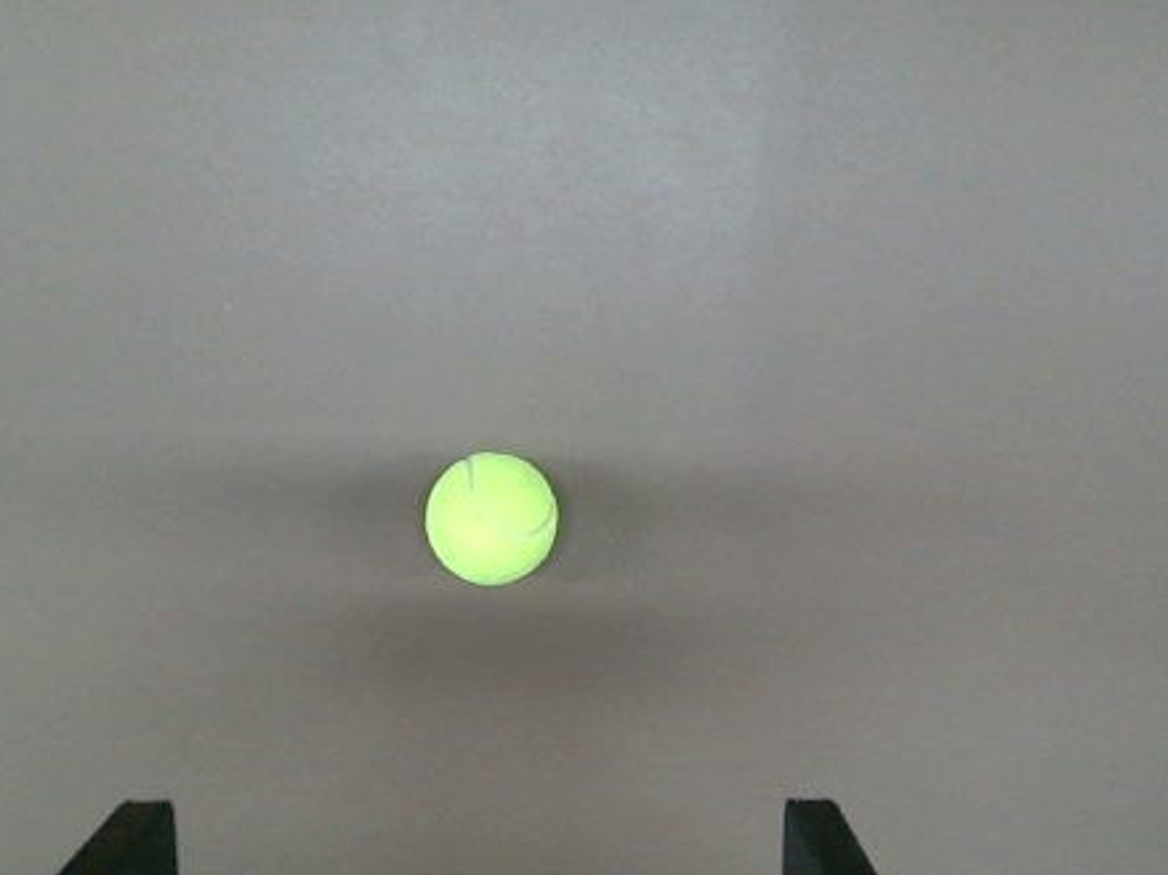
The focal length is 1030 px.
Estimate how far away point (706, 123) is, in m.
0.515
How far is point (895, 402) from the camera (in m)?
0.539
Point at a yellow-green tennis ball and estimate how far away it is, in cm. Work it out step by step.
Pixel: (490, 501)
Endpoints: (427, 518), (557, 518)
Size in pixels = 557 - 427 = 130 px
True size ≈ 6.0 cm
Depth = focal length × true size / size in pixels = 1030 × 6.0 / 130 = 47.5 cm
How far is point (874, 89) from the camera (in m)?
0.512
